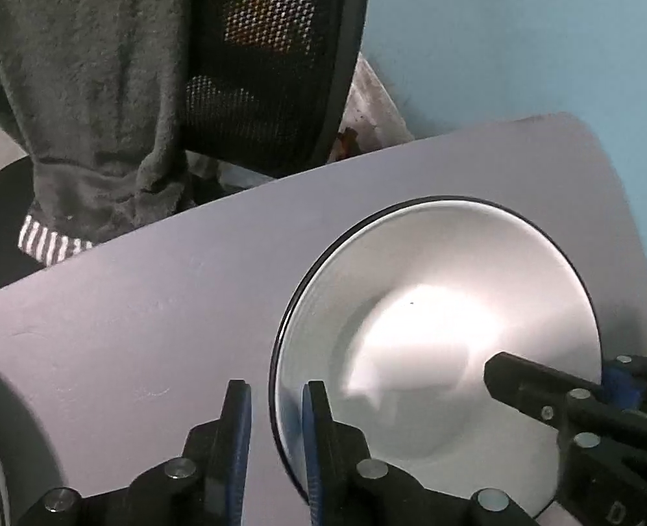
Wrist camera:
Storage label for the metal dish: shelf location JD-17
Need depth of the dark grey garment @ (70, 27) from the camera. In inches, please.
8.3

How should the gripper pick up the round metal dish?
Grip it gently by the rim and keep it level.

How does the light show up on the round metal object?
It makes a bright, glaring reflection on the shiny surface.

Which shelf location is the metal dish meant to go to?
The metal dish should go to shelf location JD-17.

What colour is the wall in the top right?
Light blue.

